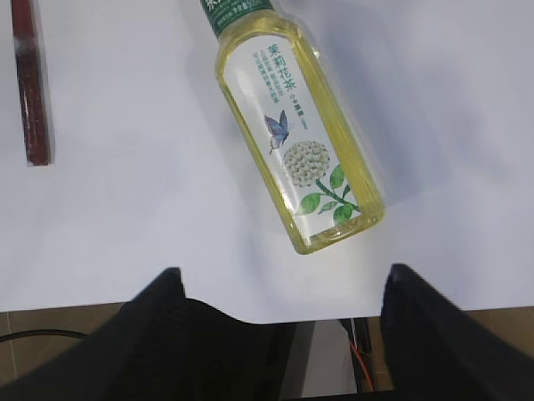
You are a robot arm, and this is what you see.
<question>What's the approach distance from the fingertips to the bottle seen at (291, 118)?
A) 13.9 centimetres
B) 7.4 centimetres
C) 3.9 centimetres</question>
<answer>A</answer>
